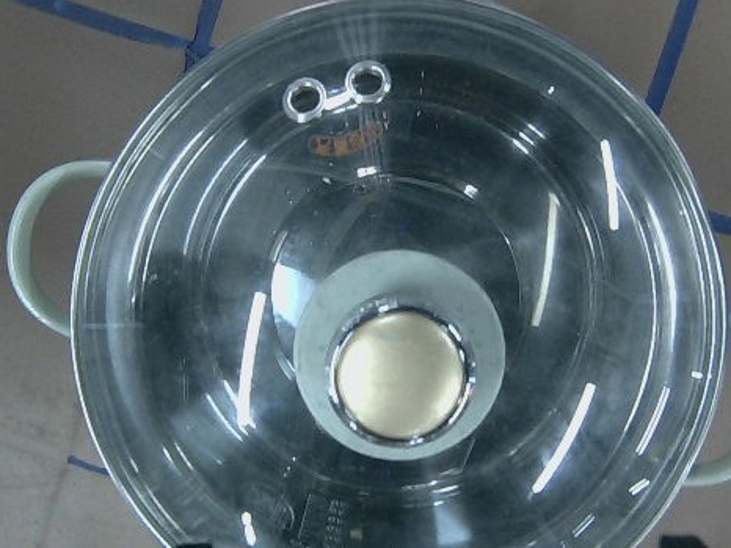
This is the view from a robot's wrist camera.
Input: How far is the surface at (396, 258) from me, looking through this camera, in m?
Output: ~0.219 m
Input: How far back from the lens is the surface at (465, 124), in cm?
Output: ~28.0 cm
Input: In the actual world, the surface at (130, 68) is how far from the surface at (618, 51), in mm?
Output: ~263 mm
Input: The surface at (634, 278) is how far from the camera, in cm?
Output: ~27.5 cm
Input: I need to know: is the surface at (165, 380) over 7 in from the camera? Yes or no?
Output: yes
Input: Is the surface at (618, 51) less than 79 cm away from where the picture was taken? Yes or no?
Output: yes
